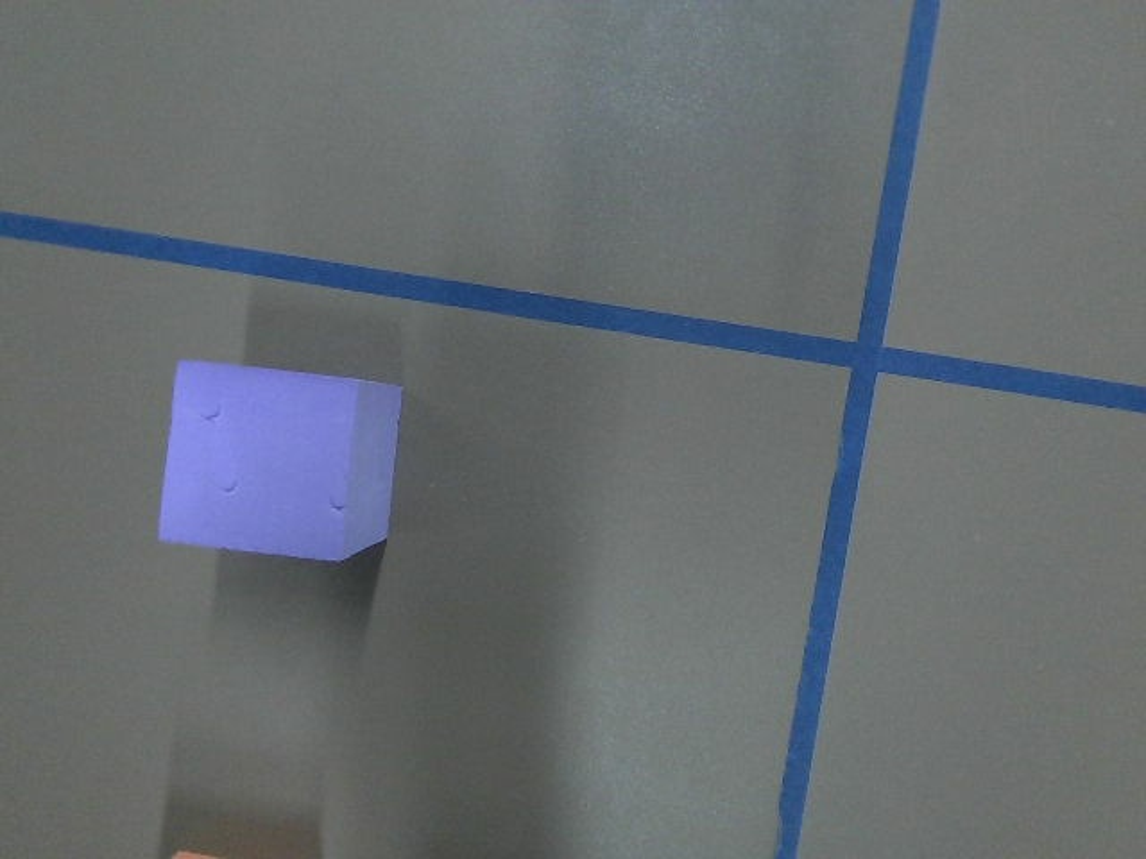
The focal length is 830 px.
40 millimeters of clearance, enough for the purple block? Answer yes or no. no
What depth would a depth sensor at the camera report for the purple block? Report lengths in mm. 272
